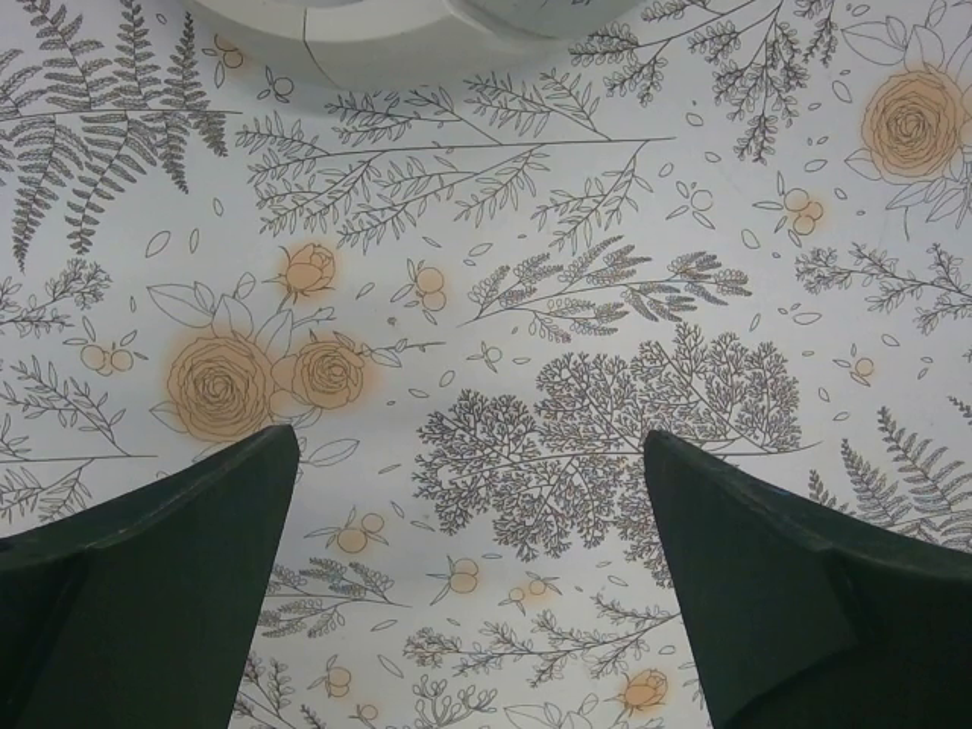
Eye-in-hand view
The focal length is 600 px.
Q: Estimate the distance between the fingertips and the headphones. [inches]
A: Approximately 4.5 in.
